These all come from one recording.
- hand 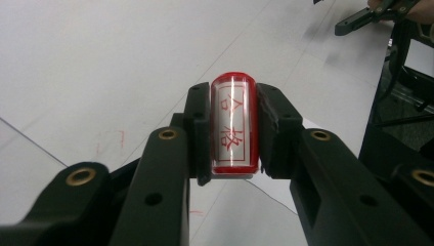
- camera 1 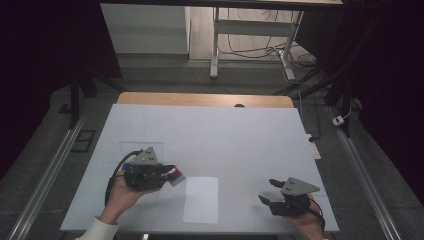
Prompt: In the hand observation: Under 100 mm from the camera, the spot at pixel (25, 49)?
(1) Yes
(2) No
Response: (2)

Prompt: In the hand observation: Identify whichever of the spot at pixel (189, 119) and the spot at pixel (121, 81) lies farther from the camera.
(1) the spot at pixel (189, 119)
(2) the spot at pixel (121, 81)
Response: (2)

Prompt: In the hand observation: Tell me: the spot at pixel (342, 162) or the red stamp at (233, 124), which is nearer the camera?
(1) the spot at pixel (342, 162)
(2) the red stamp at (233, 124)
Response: (1)

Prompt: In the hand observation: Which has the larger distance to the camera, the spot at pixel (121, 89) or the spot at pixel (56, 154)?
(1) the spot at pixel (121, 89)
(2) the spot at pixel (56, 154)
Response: (1)

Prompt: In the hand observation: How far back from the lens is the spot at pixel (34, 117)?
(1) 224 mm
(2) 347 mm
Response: (1)

